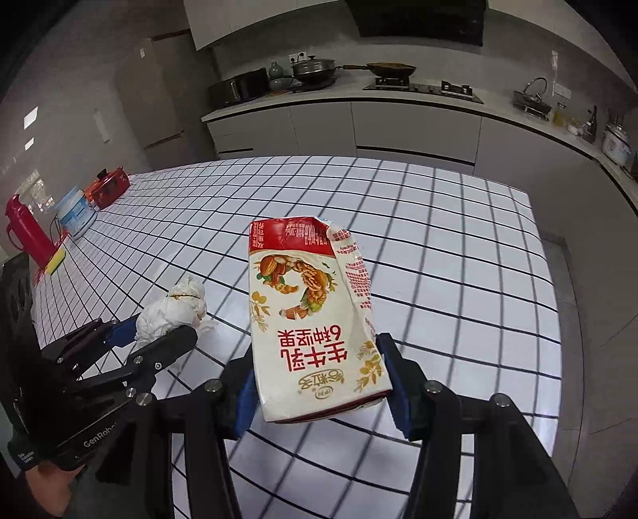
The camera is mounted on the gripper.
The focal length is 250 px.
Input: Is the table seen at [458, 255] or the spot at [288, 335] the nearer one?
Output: the spot at [288, 335]
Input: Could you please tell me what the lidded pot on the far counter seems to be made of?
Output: Metal
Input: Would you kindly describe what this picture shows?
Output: A gripper is holding a red and cream food package with Chinese writing above a table covered in a white and black grid pattern, with a kitchen counter, cookware and grey cabinets in the background.
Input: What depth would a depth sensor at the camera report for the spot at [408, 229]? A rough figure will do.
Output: 0.27 meters, roughly.
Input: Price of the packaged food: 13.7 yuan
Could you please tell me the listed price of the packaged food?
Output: The packaged food is listed at 13.7 yuan.
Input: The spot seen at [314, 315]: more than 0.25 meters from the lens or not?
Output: nope
